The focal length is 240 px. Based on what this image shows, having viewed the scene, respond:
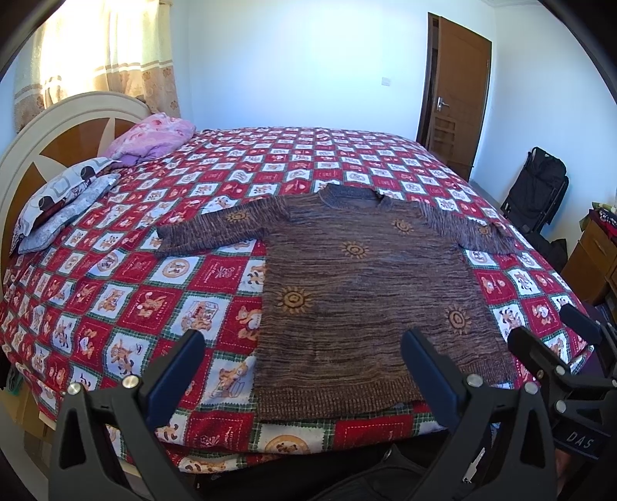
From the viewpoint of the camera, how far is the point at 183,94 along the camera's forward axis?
68.41 inches

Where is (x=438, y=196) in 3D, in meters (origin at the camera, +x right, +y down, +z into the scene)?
(0.442, -0.215, 0.649)

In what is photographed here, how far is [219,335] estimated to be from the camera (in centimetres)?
30.4

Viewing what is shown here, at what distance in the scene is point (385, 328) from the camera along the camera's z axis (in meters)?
0.316

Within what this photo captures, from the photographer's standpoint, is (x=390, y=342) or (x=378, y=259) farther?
(x=378, y=259)

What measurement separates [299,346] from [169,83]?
2232 millimetres

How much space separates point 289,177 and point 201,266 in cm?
43.0

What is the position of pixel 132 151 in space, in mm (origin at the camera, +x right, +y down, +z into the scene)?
(-891, -590, 903)

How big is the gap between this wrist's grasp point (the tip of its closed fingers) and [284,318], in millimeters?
199

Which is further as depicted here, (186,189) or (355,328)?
(186,189)

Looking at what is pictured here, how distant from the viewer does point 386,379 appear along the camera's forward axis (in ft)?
0.849

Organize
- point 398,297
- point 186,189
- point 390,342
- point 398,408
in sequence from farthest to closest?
point 186,189 > point 398,297 > point 390,342 > point 398,408

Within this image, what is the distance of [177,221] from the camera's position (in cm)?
50.7

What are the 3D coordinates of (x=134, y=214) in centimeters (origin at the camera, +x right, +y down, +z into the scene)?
(-48.1, -13.9, 54.5)

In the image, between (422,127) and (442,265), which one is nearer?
(442,265)

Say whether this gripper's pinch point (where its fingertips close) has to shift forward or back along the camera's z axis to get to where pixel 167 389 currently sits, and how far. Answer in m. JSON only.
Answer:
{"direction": "back", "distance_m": 0.062}

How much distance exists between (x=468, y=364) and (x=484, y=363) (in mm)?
31

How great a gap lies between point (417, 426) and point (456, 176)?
101.7 centimetres

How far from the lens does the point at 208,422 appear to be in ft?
0.710

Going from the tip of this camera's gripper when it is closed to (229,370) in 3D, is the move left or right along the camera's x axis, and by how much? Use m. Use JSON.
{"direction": "left", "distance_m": 0.094}

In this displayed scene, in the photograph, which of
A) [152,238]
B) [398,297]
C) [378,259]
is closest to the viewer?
[398,297]

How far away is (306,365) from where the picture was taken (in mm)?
283

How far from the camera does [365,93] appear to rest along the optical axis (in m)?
1.867

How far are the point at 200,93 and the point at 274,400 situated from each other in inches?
108.40

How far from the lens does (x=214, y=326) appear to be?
1.020 feet

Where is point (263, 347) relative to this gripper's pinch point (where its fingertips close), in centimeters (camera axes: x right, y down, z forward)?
(-5.0, 7.5, 16.1)

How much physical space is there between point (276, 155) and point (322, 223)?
535 mm
